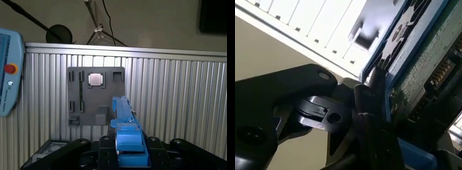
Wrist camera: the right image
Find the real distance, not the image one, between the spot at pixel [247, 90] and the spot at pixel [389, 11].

41.5 cm

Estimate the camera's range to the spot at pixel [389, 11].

46.6 cm

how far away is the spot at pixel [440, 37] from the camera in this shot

11.3 cm

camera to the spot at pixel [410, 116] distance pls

11.1 cm

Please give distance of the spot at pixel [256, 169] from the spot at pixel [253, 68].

150.3 cm

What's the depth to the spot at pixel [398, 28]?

17.9 cm

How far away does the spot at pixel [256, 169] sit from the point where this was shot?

6.9 cm

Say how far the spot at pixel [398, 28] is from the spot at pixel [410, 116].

8.8 cm

